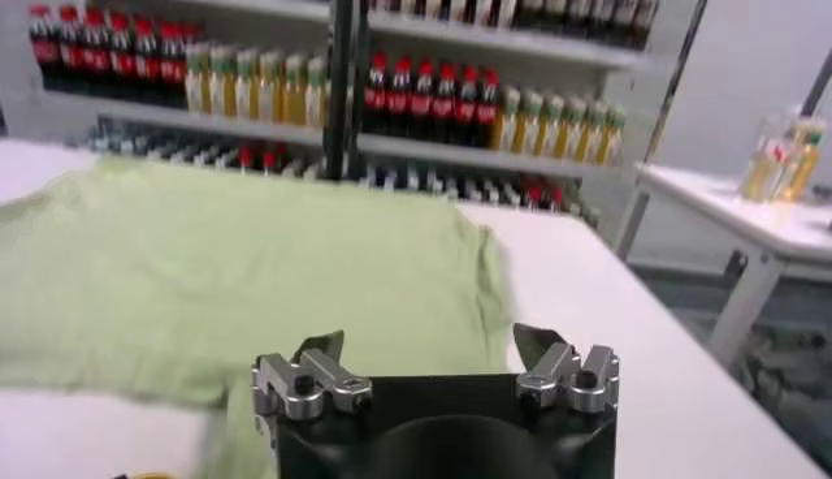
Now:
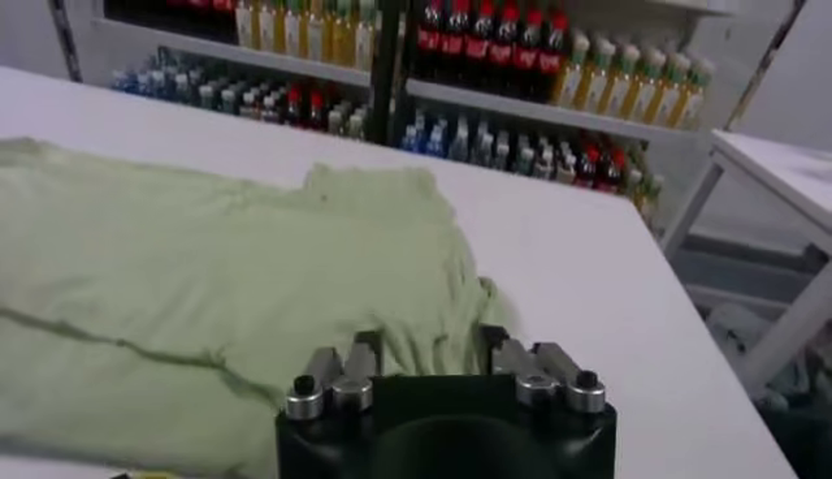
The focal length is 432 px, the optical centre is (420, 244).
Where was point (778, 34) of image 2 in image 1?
[671, 83]
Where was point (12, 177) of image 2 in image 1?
out of view
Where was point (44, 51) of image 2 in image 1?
out of view
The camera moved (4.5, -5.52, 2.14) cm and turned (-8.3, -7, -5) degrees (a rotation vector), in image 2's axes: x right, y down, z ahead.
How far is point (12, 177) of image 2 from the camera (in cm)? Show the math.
Match in image 1: out of view, so can't triangulate
Depth by eye ≈ 45.4 cm
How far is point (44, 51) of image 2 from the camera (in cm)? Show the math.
Match in image 1: out of view, so can't triangulate
Depth by eye ≈ 206.1 cm
